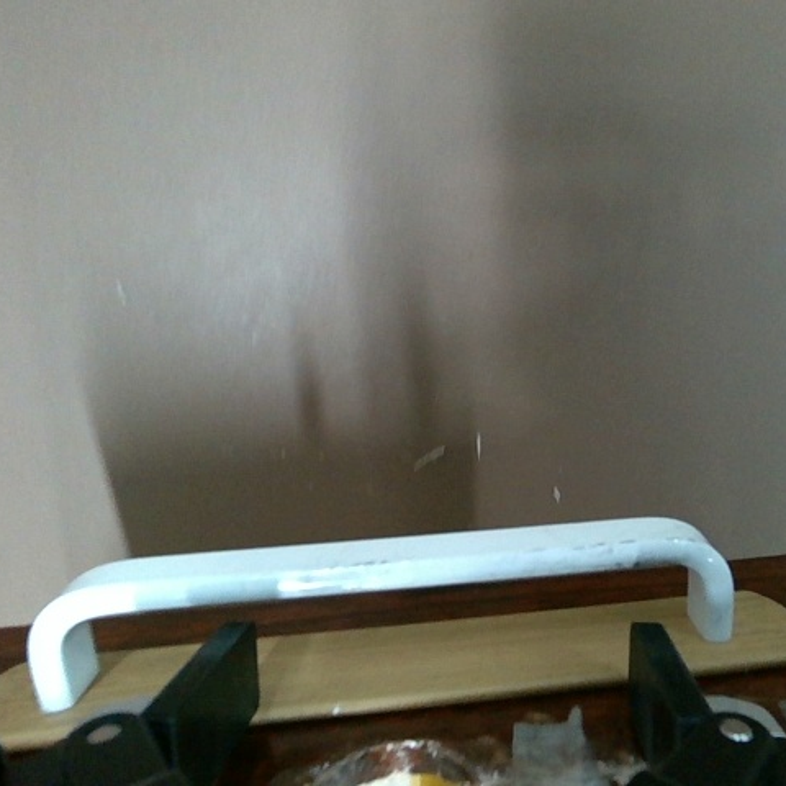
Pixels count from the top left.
1. Is the handle @ x=385, y=565 leftward or rightward of the gripper? Answer in a sentence.
With respect to the fingers, the handle @ x=385, y=565 is located on the left.
